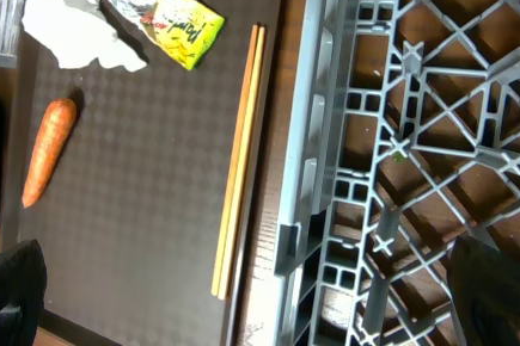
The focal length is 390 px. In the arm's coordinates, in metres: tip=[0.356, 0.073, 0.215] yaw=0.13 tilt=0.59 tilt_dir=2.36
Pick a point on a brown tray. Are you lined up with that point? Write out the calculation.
Brown tray: pixel (123, 221)
Where the gripper would land: (360, 184)
Error right in the picture: about -0.230 m
Error up in the picture: about -0.050 m
Picture right, in the arm's axes = (cos(yaw), sin(yaw)) = (cos(0.13), sin(0.13)) = (0.992, 0.130)
Picture up, in the arm's axes = (-sin(yaw), cos(yaw)) = (-0.130, 0.992)
Move = error right * picture right + error up * picture up = -0.230 * (0.992, 0.130) + (-0.050) * (-0.130, 0.992) = (-0.222, -0.080) m
New position = tip + move = (0.356, 0.073) + (-0.222, -0.080) = (0.134, -0.007) m
Length of the move = sqrt((-0.222)^2 + (-0.080)^2) = 0.236 m
Lined up (within 0.02 m)? 0.236 >= 0.02, so no
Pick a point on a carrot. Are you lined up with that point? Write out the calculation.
Carrot: pixel (59, 117)
Where the gripper would land: (360, 184)
Error right in the picture: about -0.294 m
Error up in the picture: about 0.054 m
Picture right, in the arm's axes = (cos(yaw), sin(yaw)) = (cos(0.13), sin(0.13)) = (0.992, 0.130)
Picture up, in the arm's axes = (-sin(yaw), cos(yaw)) = (-0.130, 0.992)
Move = error right * picture right + error up * picture up = -0.294 * (0.992, 0.130) + 0.054 * (-0.130, 0.992) = (-0.299, 0.015) m
New position = tip + move = (0.356, 0.073) + (-0.299, 0.015) = (0.057, 0.088) m
Length of the move = sqrt((-0.299)^2 + 0.015^2) = 0.299 m
Lined up (within 0.02 m)? 0.299 >= 0.02, so no
